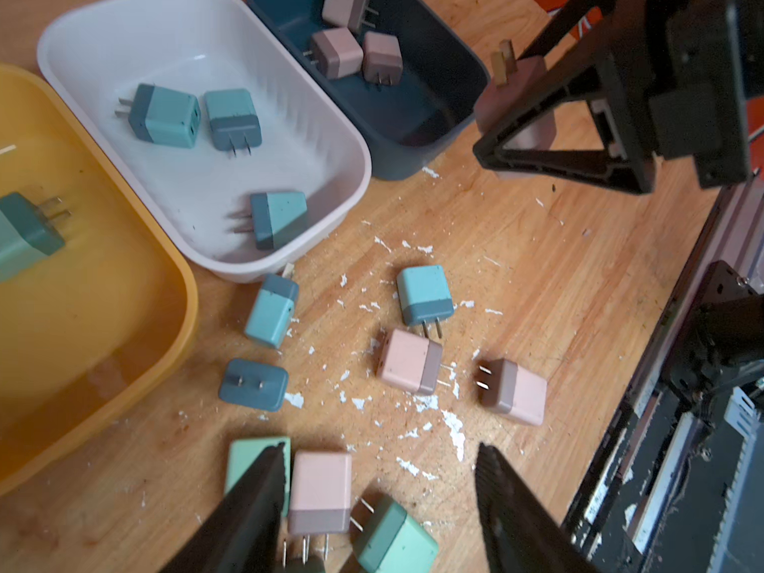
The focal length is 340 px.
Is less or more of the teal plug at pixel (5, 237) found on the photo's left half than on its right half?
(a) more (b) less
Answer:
a
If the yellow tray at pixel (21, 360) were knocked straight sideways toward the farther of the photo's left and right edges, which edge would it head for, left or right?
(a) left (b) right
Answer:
b
